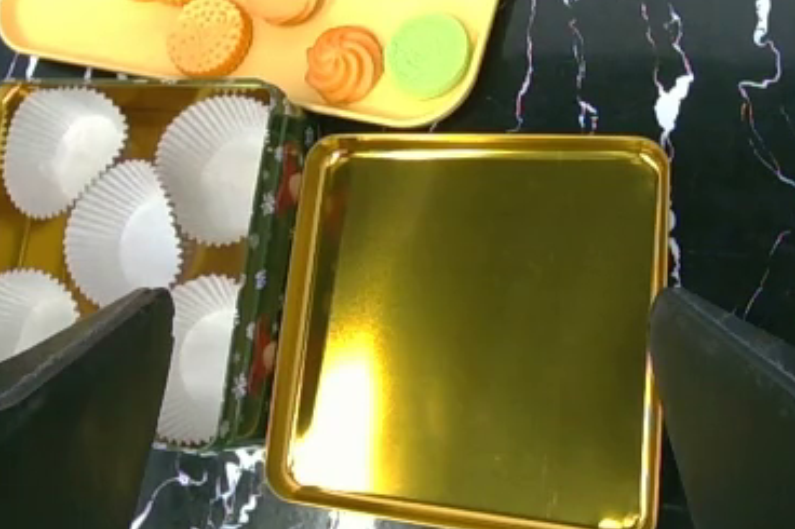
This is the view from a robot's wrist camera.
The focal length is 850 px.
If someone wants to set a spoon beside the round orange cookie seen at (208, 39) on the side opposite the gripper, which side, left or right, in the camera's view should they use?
left

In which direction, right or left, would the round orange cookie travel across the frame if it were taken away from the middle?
left

